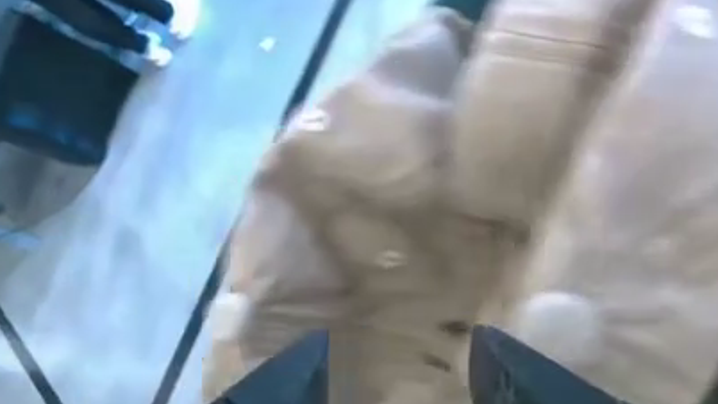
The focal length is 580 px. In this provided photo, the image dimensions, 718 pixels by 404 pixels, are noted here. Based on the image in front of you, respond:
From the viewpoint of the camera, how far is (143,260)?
2228 mm

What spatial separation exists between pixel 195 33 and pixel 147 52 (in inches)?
9.00

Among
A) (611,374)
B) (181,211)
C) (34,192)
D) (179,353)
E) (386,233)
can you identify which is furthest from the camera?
(34,192)

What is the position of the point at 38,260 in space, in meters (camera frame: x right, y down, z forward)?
(-1.570, 0.285, 2.774)

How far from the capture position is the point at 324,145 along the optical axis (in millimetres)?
193

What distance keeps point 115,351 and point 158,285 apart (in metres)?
0.324

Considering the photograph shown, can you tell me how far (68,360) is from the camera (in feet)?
7.649

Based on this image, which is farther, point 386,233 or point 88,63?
point 88,63

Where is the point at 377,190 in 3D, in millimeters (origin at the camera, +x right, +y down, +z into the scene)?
(6, -3, 192)

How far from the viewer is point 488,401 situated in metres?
0.091

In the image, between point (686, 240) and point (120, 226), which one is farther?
point (120, 226)

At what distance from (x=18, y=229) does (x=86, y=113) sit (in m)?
0.869

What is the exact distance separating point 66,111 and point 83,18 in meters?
0.481

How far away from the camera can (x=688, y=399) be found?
0.129 meters

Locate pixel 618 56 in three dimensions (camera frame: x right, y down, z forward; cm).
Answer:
(6.6, -3.7, 15.2)

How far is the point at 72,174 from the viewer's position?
2.834 metres

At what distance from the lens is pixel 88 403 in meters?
2.153

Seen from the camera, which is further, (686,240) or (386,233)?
(386,233)

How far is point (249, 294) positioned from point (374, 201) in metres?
0.053

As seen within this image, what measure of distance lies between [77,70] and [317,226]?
269.4 cm

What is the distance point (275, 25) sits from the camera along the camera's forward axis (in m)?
2.189

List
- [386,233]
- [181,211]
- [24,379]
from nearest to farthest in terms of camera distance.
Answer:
[386,233]
[181,211]
[24,379]

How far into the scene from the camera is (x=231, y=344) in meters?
0.192
